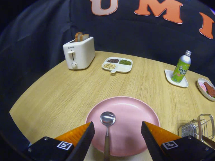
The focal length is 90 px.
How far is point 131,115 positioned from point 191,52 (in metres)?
0.722

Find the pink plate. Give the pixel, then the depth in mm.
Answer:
(130, 114), 251 mm

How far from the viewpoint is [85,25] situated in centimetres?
70.4

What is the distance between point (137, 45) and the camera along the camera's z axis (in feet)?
2.124

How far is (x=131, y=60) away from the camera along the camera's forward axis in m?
0.538

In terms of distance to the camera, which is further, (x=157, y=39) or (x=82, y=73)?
(x=157, y=39)

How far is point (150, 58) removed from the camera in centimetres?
66.6

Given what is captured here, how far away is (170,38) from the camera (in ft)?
1.603

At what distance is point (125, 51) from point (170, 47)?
0.369 meters

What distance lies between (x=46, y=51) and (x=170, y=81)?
1.075m

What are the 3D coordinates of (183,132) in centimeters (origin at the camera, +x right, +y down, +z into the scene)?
(21.5, 16.9, 15.3)

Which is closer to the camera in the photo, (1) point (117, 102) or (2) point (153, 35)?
(1) point (117, 102)

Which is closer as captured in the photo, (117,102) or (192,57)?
(117,102)

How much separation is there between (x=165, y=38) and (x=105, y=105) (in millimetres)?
660

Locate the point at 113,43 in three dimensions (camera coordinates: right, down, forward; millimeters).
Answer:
(46, -365, 720)

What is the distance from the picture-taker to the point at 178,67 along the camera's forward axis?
33.8cm

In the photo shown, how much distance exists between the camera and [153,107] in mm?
274

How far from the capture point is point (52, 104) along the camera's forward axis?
0.947ft
